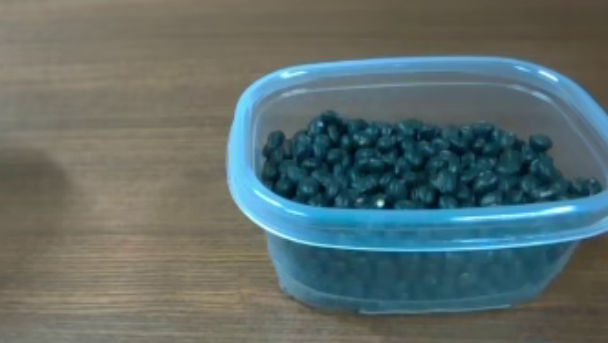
- Is distance camera to pixel [306, 32] smaller than 20 cm?
= no
- How much distance separates the camera from pixel [235, 232] in cm? Roughly is fine.
= 31
- Depth-wise, which is further back, pixel [101, 303] or pixel [176, 118]?
= pixel [176, 118]
- Checking: how far is pixel [535, 232] from pixel [176, 118] in cm? Roughly is fine.
= 25
- Say whether pixel [495, 323] sits closer to the lens than pixel [281, 39] does.
= yes
- Now find how far pixel [235, 232] is from pixel [281, 39]. Report lengths in cm. Roughly is fine.
= 22
- How far is pixel [306, 32] away from pixel [495, 323] in cm? Roughly is fine.
= 30
